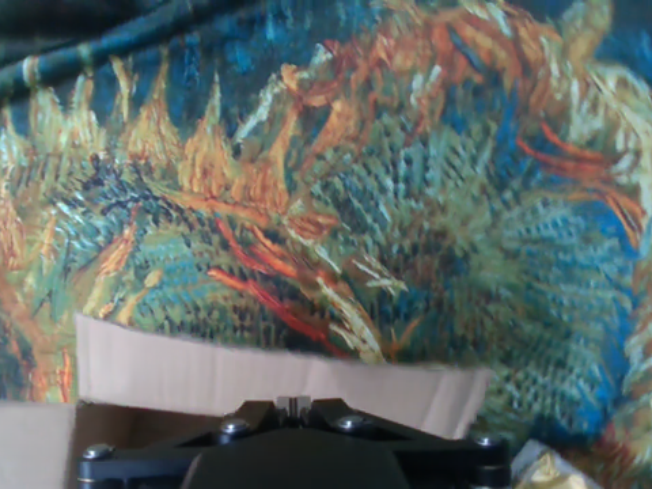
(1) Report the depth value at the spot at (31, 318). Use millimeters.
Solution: 450 mm
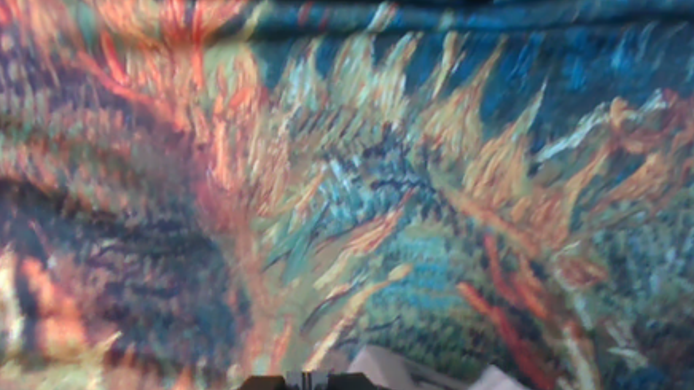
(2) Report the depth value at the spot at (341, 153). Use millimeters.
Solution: 463 mm
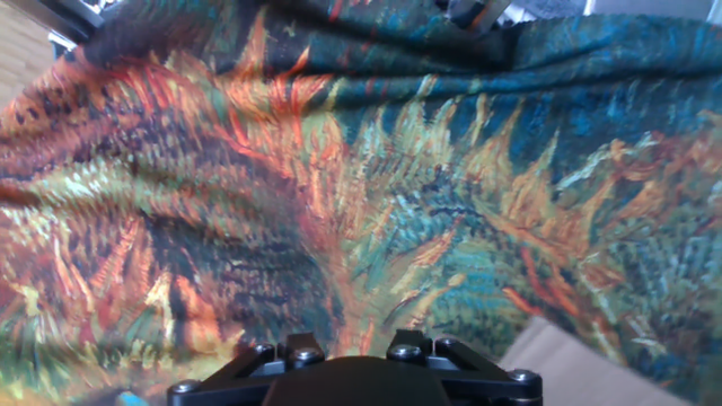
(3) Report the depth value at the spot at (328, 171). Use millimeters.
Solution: 440 mm
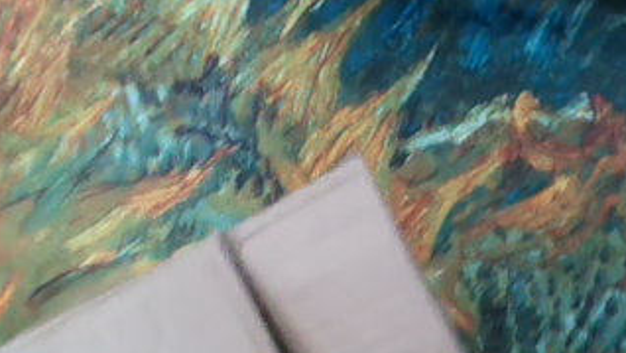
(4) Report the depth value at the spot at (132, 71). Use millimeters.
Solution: 439 mm
